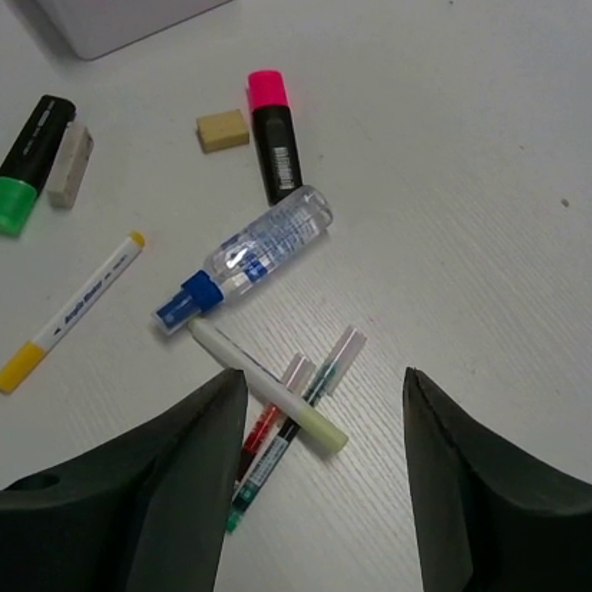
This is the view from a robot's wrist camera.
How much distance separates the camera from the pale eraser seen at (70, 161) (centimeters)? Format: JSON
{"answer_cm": 36.0}

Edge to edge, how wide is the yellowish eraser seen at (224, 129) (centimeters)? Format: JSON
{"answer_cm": 3.4}

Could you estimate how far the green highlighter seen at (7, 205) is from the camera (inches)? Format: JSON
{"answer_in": 13.7}

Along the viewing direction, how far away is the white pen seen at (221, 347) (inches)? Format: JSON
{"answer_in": 13.4}

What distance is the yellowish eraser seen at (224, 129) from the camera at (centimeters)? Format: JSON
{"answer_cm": 39.3}

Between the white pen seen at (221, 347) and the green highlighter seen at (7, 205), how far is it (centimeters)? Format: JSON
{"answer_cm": 16.3}

